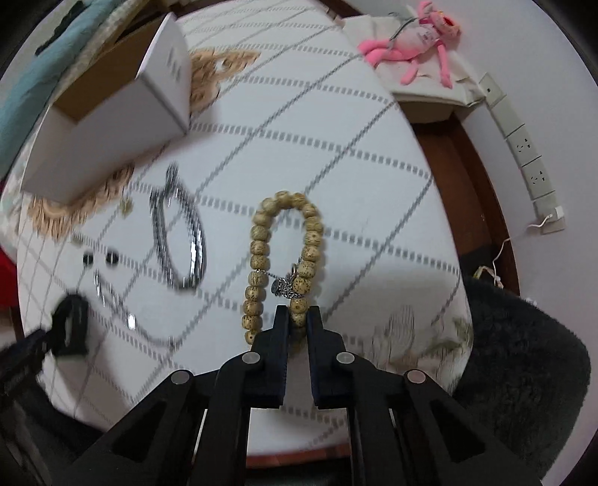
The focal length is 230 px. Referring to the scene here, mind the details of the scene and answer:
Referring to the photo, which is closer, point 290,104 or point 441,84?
point 290,104

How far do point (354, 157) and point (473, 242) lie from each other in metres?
0.635

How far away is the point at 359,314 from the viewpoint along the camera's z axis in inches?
4.92

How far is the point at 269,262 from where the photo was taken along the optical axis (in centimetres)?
13.1

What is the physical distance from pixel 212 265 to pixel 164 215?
0.171ft

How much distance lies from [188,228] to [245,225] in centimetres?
4.0

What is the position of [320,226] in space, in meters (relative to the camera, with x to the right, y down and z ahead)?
(0.013, -0.016, 0.128)

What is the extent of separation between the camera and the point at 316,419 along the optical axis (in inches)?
4.67

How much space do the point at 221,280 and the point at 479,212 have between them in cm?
75.3

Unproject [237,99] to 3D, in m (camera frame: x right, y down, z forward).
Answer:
(-0.046, -0.120, 0.146)

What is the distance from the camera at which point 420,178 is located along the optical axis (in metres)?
0.131

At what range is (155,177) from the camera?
14.2 cm

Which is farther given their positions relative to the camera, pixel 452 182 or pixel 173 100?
pixel 452 182

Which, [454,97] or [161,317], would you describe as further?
[454,97]

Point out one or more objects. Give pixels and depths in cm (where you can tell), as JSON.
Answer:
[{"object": "desk", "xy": [373, 194], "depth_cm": 13.1}, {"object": "beaded bracelet", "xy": [285, 258]}]

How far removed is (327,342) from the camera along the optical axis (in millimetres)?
88

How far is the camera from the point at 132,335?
5.14 inches

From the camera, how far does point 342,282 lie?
127 mm
